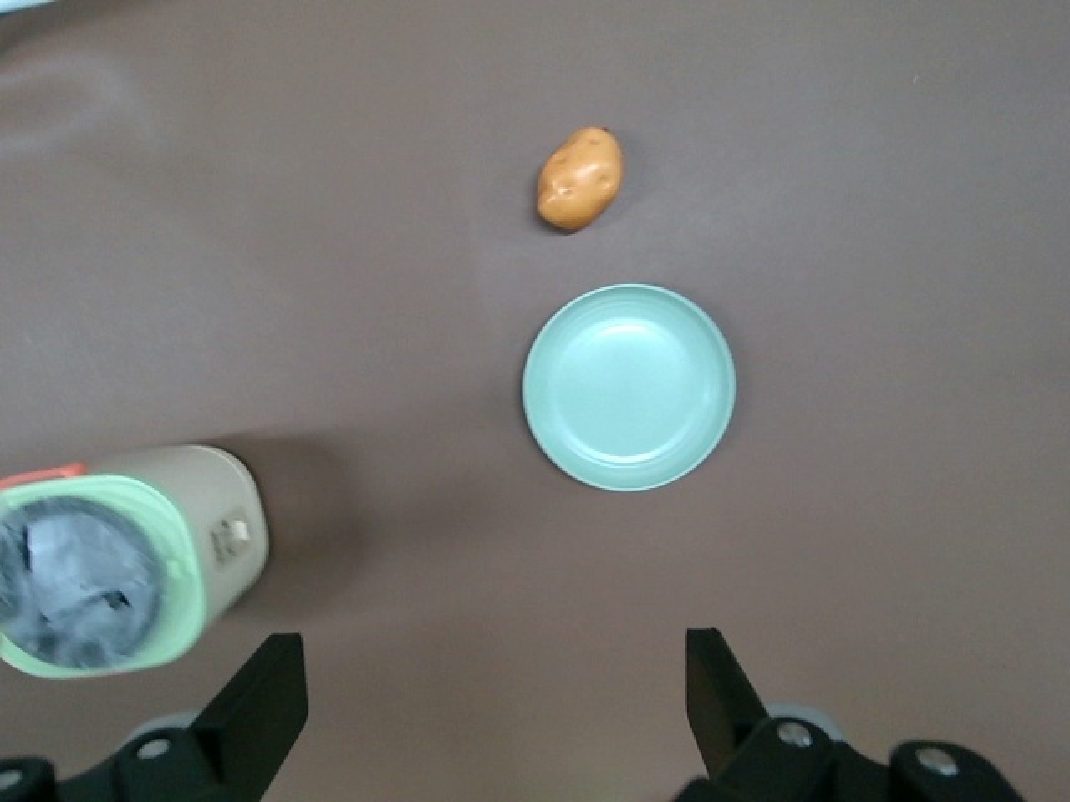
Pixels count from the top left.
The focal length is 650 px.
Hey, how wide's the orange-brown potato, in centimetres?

6.5

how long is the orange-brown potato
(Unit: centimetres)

9.4

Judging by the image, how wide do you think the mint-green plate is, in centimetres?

20.3

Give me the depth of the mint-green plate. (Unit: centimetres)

62.5

